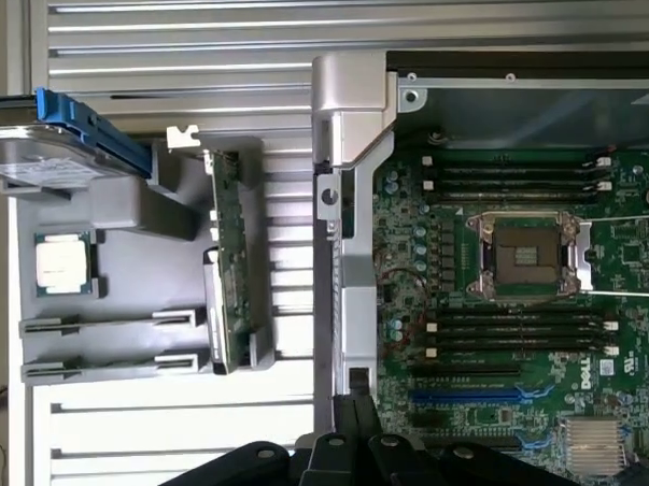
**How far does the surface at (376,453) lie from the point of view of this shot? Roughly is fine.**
around 4 inches

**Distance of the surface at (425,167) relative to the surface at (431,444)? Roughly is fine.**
around 9 inches

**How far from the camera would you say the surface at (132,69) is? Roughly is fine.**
around 15 inches

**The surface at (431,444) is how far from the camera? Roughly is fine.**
around 14 inches

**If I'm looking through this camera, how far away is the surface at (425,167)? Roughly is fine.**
around 14 inches

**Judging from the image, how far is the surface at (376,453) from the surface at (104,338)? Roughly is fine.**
around 13 inches

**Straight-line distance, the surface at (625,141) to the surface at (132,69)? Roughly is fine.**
around 17 inches

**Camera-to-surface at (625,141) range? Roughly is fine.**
around 14 inches

